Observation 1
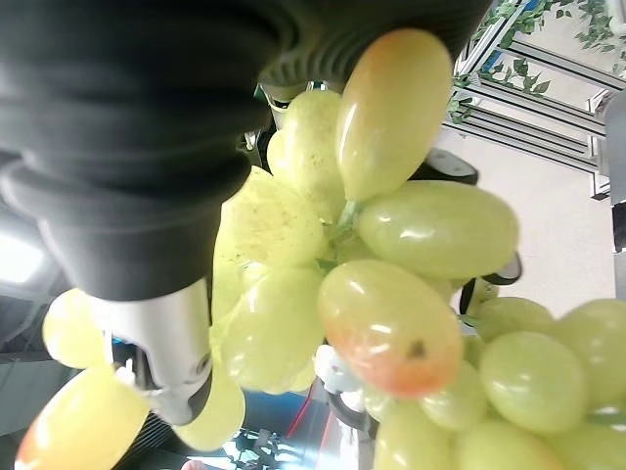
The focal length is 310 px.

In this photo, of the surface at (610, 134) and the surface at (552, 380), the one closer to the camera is the surface at (552, 380).
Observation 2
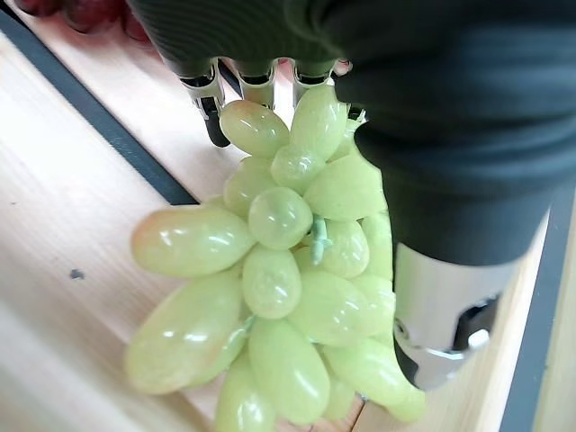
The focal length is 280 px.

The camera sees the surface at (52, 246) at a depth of 14.1 cm.
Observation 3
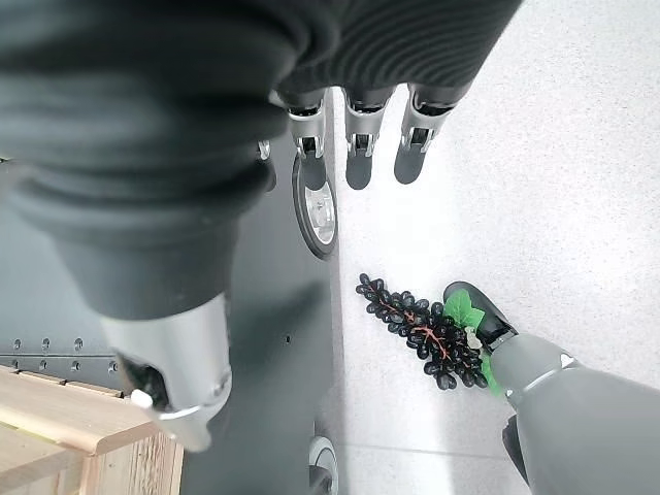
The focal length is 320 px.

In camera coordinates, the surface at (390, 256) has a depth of 64.1 cm.
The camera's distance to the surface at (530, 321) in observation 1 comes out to 11.7 cm.
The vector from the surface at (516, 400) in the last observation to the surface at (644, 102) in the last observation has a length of 59.3 cm.
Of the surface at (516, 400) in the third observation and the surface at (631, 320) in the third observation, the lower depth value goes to the surface at (516, 400) in the third observation.
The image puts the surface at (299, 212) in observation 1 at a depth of 9.1 cm.
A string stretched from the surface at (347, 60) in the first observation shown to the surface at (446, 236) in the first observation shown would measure 4.7 cm.
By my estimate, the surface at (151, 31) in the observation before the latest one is 8.3 cm from the camera.
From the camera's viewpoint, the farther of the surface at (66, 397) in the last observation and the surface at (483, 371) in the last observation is the surface at (483, 371) in the last observation.
